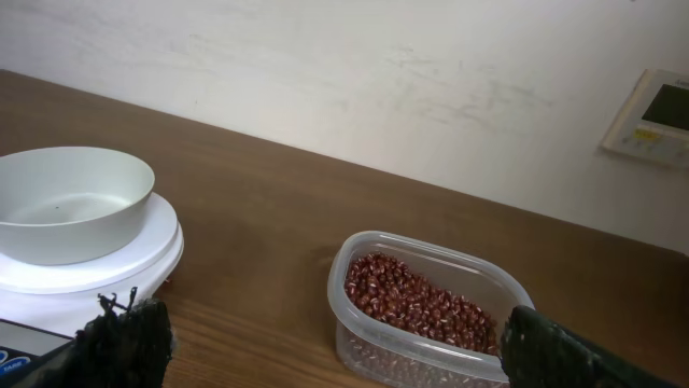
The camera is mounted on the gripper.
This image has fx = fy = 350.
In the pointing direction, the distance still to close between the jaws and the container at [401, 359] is 10.1 cm.
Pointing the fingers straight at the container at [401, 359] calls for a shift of 4.1 cm to the right and 13.5 cm down.
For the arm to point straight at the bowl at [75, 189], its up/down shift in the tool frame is 5.7 cm down.
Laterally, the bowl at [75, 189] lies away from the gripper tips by 24.4 cm to the left.
